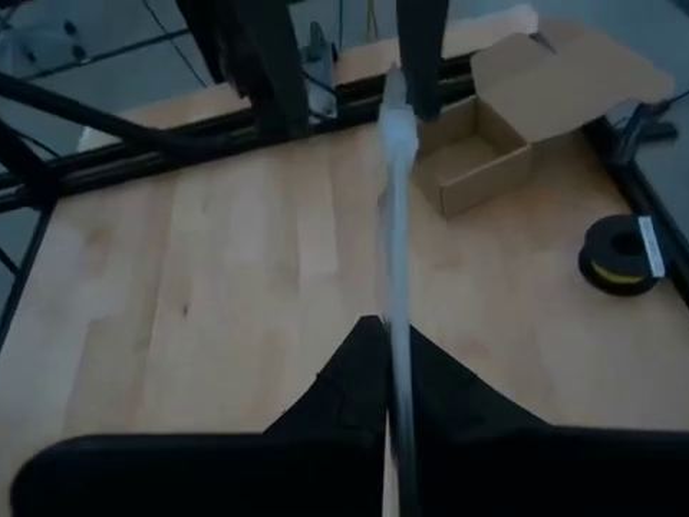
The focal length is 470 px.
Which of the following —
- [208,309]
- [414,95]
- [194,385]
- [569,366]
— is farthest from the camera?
[208,309]

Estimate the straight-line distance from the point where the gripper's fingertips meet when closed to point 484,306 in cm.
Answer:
35.4

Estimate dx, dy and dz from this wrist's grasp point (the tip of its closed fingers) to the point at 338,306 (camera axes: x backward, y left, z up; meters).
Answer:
(-0.365, 0.015, -0.030)

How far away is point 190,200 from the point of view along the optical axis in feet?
2.018

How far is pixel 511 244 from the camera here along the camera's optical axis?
1.553 ft

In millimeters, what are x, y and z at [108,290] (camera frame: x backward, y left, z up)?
(-557, 287, -39)

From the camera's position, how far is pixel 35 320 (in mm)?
555

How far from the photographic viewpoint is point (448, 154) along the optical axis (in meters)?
0.556

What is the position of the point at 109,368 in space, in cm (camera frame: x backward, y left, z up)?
(-49.3, 25.3, -11.8)

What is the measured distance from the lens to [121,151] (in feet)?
2.226

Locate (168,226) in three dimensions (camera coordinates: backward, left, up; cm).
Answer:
(-59.7, 22.8, 4.2)

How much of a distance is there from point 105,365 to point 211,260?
16.1 cm

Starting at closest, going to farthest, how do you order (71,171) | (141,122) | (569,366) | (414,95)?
1. (414,95)
2. (569,366)
3. (71,171)
4. (141,122)

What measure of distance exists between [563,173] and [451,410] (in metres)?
0.511

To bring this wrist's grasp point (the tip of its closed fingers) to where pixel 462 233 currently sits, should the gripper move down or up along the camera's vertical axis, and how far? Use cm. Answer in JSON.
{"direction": "up", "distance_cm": 4.5}

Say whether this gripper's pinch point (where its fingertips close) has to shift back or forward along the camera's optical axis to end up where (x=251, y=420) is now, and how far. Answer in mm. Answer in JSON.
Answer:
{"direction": "forward", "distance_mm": 317}

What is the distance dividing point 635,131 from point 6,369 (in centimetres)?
73.3

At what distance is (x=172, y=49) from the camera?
96.33 inches

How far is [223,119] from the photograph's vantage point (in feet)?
2.179

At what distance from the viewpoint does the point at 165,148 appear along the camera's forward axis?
631 mm

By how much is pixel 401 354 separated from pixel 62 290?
24.15 inches

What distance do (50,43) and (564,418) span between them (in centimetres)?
322.6

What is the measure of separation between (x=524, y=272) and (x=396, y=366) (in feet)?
1.333

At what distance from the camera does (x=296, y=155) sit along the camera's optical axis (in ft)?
2.032

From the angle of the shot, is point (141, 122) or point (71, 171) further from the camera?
point (141, 122)

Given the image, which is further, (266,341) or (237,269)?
(237,269)

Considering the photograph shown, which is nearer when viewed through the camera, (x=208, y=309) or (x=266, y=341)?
(x=266, y=341)
